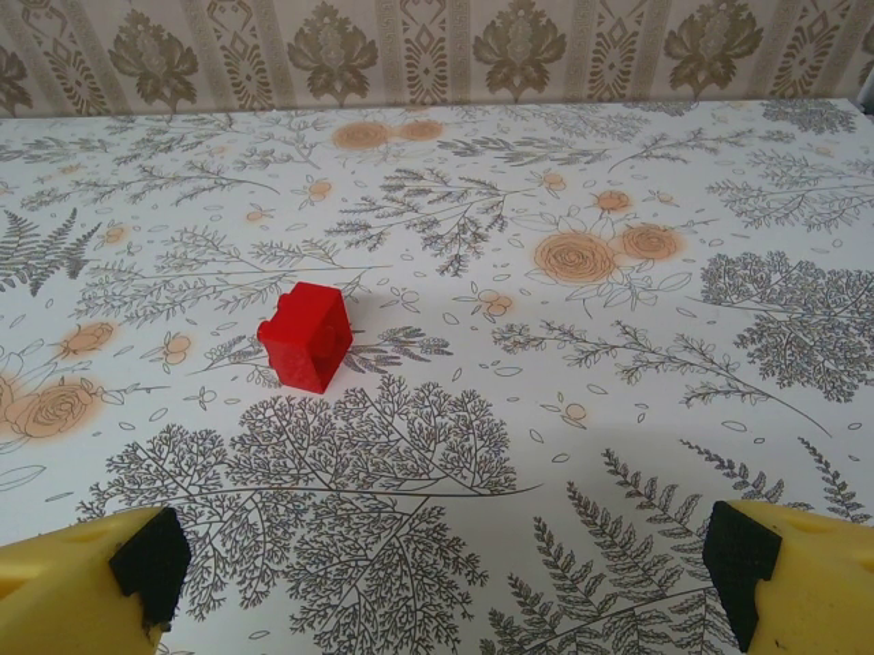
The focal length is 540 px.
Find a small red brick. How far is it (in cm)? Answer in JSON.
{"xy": [307, 335], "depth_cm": 19.9}
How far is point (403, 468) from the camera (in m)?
0.194
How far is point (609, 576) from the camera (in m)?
0.166
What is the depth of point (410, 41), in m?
0.396
